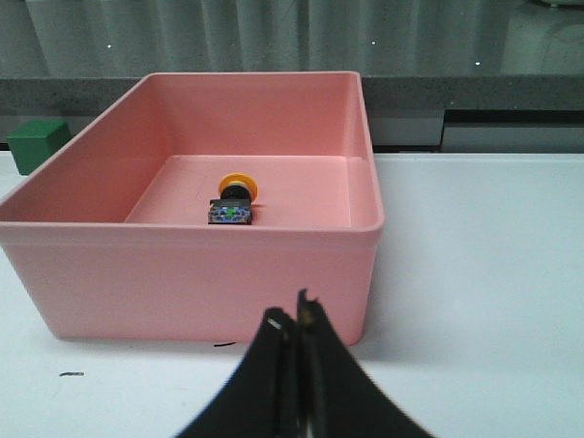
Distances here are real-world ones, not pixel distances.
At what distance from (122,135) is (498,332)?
1.203 ft

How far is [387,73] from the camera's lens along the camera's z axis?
549 mm

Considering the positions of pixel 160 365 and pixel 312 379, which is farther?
pixel 160 365

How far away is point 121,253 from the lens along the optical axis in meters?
0.283

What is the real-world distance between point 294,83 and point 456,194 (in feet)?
0.693

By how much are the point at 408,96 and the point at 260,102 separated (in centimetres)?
16.9

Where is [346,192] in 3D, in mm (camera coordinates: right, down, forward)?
(57, -27, 499)

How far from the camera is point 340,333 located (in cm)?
31.5

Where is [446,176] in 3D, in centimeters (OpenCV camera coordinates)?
(17.1, -4.7, 53.2)

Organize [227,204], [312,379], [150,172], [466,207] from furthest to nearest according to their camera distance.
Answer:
[150,172] > [466,207] > [227,204] > [312,379]

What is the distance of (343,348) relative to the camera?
0.091m

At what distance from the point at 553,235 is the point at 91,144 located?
0.413 meters

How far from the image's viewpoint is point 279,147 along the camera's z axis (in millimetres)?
569

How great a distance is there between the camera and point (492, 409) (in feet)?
0.932

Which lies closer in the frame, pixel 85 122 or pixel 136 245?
pixel 136 245

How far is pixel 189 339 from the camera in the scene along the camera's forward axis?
32.8 centimetres

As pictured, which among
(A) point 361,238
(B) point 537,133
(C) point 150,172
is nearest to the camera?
(A) point 361,238

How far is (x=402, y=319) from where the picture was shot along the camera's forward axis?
1.138 feet

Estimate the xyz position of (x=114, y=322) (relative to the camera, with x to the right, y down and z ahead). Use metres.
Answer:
(-0.119, 0.069, 0.321)

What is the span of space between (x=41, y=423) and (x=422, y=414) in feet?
0.732

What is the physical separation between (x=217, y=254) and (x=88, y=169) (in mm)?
183

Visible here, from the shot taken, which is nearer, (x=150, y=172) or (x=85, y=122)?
(x=150, y=172)

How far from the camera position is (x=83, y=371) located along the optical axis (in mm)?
313
